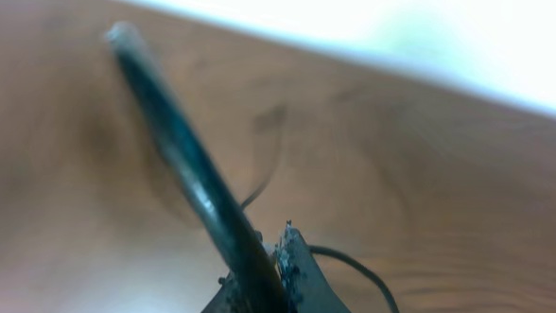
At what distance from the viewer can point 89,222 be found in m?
0.424

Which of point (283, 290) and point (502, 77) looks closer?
point (283, 290)

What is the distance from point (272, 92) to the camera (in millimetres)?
490

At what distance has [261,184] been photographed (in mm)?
446

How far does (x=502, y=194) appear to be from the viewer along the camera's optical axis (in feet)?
1.477

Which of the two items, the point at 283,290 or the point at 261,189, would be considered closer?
the point at 283,290

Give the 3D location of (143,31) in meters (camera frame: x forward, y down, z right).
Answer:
(0.519, -0.216, -0.234)

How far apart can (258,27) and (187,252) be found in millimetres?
381

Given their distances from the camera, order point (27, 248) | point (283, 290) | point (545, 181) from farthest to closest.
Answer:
point (545, 181), point (27, 248), point (283, 290)

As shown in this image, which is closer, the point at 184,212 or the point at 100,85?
the point at 184,212

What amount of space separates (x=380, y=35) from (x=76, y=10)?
0.529m

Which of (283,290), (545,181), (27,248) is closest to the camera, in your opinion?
(283,290)

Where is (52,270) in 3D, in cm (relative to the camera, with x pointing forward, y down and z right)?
(40.5, 15.6, -30.8)

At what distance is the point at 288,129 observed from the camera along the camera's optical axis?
0.473m

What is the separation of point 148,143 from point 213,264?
20.5cm

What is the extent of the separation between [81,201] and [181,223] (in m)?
0.151

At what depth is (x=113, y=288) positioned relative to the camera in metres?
0.400

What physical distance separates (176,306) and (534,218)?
0.508 metres

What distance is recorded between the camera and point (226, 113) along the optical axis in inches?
18.82

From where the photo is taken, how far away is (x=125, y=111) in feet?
1.559

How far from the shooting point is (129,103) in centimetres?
47.9

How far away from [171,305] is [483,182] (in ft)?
1.543

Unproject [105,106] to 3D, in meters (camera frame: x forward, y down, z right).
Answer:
(0.477, -0.080, -0.276)
